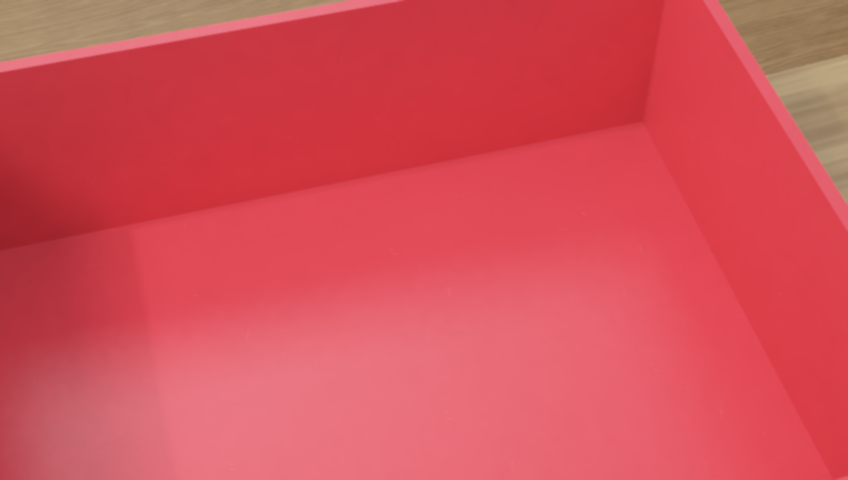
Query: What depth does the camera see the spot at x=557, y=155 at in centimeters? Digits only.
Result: 48.2
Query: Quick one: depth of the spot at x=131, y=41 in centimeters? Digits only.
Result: 40.5
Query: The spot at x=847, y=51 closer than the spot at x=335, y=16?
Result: No
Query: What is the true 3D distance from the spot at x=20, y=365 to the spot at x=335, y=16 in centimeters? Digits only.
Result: 14.9
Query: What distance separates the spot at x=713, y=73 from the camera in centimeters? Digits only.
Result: 42.2
